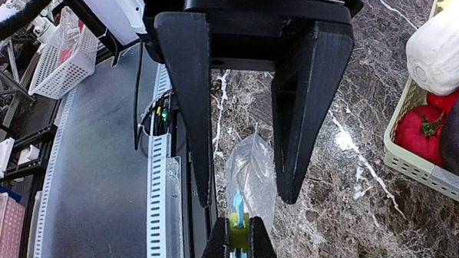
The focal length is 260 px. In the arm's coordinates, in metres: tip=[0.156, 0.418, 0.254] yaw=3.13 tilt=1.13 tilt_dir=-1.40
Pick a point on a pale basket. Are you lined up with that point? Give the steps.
Pale basket: at (430, 172)
Where the gripper would land if it went straight down: (239, 228)
Gap right in the image ≈ 0.139 m
Gap up in the image ≈ 0.048 m
Image right, in the arm's axes = (cos(yaw), sin(yaw)) = (cos(3.13), sin(3.13)) = (-1.000, 0.012)
Image up, in the arm's axes = (-sin(yaw), cos(yaw)) = (-0.012, -1.000)
Move = gap right × image right + gap up × image up = 0.139 × (-1.000, 0.012) + 0.048 × (-0.012, -1.000) = (-0.140, -0.046) m
Goal = tip + move = (0.156, 0.418) + (-0.140, -0.046) = (0.016, 0.372) m
Length of the move = √((-0.140)² + (-0.046)²) = 0.147 m
Lined up (within 0.02 m)? 0.147 ≥ 0.02, so no
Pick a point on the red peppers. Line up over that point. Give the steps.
Red peppers: at (421, 130)
Where the gripper would land if it went straight down: (239, 228)
Gap right in the image ≈ 0.150 m
Gap up in the image ≈ 0.101 m
Image right, in the arm's axes = (cos(yaw), sin(yaw)) = (cos(3.13), sin(3.13)) = (-1.000, 0.012)
Image up, in the arm's axes = (-sin(yaw), cos(yaw)) = (-0.012, -1.000)
Move = gap right × image right + gap up × image up = 0.150 × (-1.000, 0.012) + 0.101 × (-0.012, -1.000) = (-0.151, -0.099) m
Goal = tip + move = (0.156, 0.418) + (-0.151, -0.099) = (0.005, 0.319) m
Length of the move = √((-0.151)² + (-0.099)²) = 0.181 m
Already lined up (within 0.02 m)? 0.181 ≥ 0.02, so no
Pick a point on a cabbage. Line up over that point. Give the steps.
Cabbage: at (453, 40)
Where the gripper would land if it went straight down: (239, 228)
Gap right in the image ≈ 0.191 m
Gap up in the image ≈ 0.146 m
Image right, in the arm's axes = (cos(yaw), sin(yaw)) = (cos(3.13), sin(3.13)) = (-1.000, 0.012)
Image up, in the arm's axes = (-sin(yaw), cos(yaw)) = (-0.012, -1.000)
Move = gap right × image right + gap up × image up = 0.191 × (-1.000, 0.012) + 0.146 × (-0.012, -1.000) = (-0.193, -0.144) m
Goal = tip + move = (0.156, 0.418) + (-0.193, -0.144) = (-0.037, 0.274) m
Length of the move = √((-0.193)² + (-0.144)²) = 0.241 m
Already lined up (within 0.02 m)? 0.241 ≥ 0.02, so no
